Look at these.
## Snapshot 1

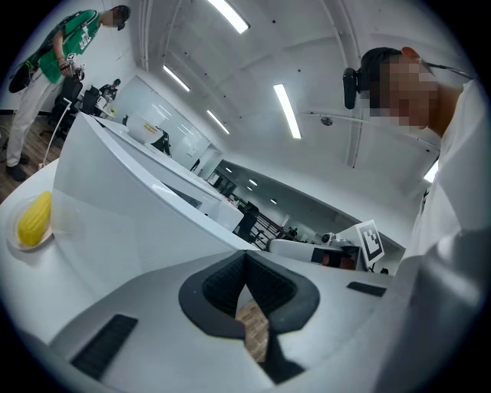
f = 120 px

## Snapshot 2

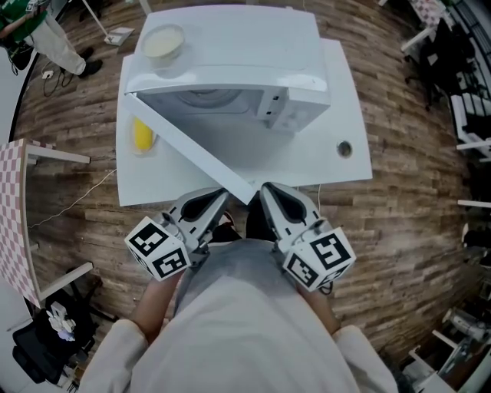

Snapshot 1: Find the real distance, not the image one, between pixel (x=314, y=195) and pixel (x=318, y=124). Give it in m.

1.91 meters

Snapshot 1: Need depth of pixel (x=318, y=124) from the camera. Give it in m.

2.43 meters

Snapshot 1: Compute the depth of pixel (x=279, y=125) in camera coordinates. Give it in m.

3.42 meters

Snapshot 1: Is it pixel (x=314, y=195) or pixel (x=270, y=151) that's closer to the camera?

pixel (x=314, y=195)

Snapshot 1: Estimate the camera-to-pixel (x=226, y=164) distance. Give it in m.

5.54 meters

